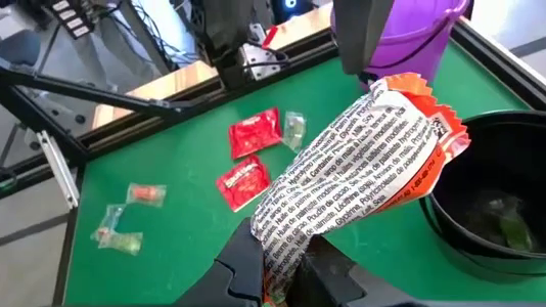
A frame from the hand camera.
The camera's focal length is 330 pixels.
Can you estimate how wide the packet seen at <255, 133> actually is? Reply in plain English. 90 mm or so.
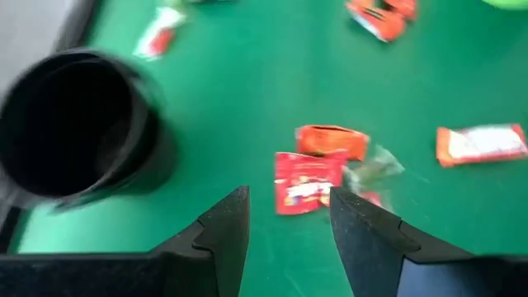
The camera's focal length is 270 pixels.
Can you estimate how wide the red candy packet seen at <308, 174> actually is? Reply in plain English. 71 mm or so.
